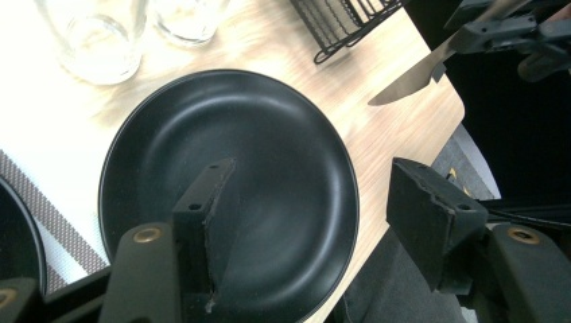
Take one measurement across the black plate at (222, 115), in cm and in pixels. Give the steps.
Actual size ~ 20.9 cm
Opposite edges: (124, 125), (346, 264)
Size in the image = sqrt((346 - 124)**2 + (264 - 125)**2) = 262 px
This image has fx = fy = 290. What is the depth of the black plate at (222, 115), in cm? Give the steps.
Depth = focal length * actual size / size in the image = 290 * 20.9 / 262 = 23.1 cm
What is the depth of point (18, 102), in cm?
20.0
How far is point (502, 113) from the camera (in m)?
1.275
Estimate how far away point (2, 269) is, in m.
0.168
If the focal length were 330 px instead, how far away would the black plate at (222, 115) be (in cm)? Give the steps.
Depth = focal length * actual size / size in the image = 330 * 20.9 / 262 = 26.3 cm
